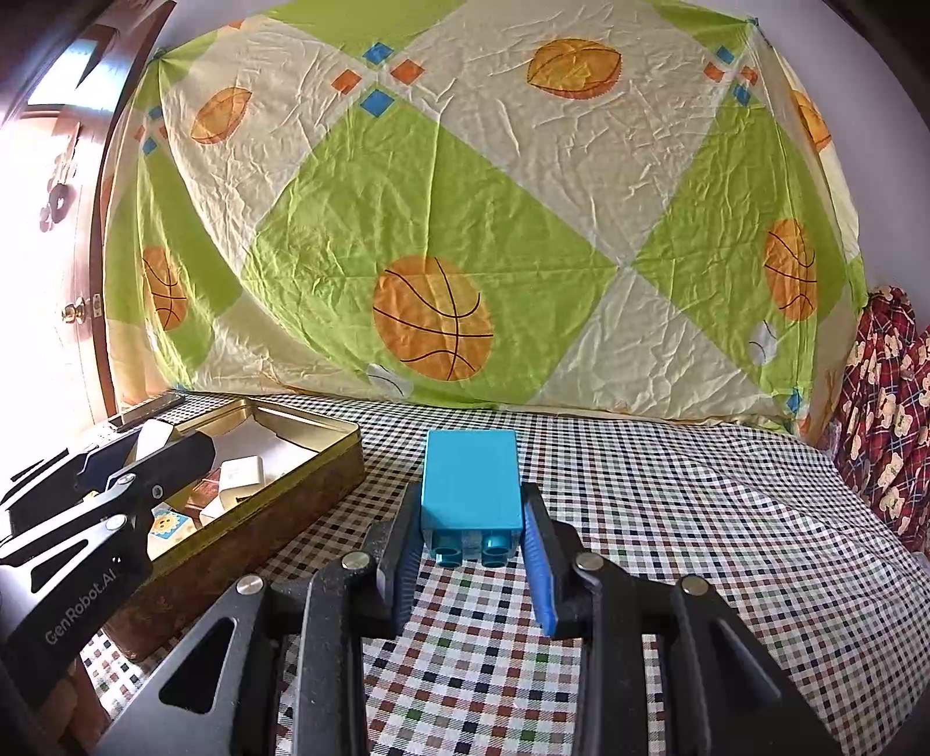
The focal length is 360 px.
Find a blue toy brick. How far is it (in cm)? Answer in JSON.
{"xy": [471, 480], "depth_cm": 11.3}
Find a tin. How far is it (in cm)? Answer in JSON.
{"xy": [279, 509], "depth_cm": 22.2}
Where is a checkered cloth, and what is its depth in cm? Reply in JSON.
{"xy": [669, 512], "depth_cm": 27.5}
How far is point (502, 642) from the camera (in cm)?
16.6
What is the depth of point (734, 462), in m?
0.343
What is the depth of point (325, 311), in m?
0.447
